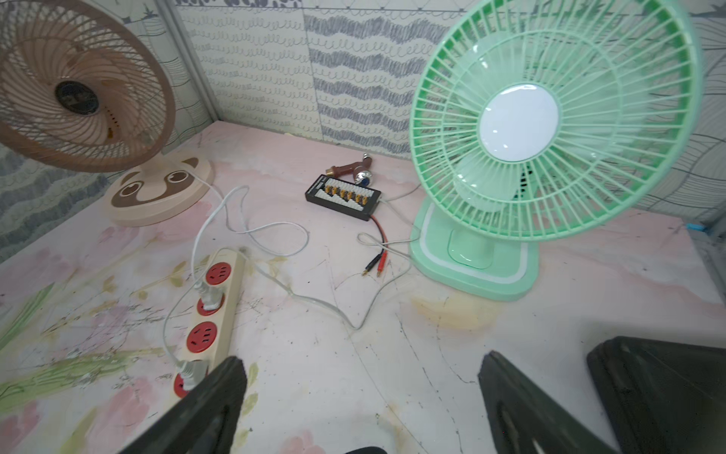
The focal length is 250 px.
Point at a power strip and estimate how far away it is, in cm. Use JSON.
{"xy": [208, 336], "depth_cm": 32.6}
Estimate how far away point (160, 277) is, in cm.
42.7
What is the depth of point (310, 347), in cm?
34.1
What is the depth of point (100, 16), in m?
0.36
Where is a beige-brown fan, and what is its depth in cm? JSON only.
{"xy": [87, 97], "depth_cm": 38.4}
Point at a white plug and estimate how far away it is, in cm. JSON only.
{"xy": [210, 294], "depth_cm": 33.8}
